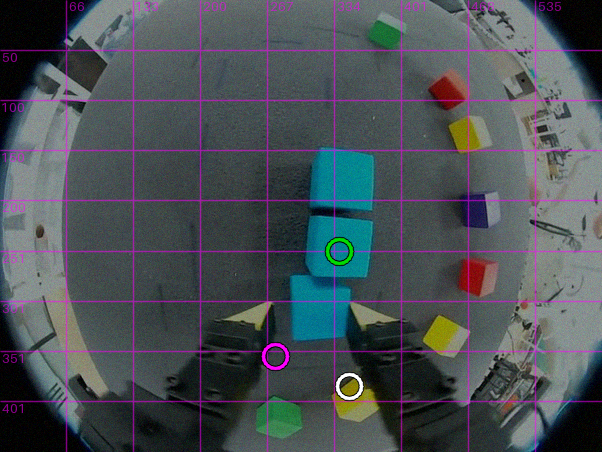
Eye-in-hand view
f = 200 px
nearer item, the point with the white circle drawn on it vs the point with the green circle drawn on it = point with the green circle drawn on it
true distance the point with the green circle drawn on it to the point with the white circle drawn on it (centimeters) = 13.2
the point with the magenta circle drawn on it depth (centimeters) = 12.6
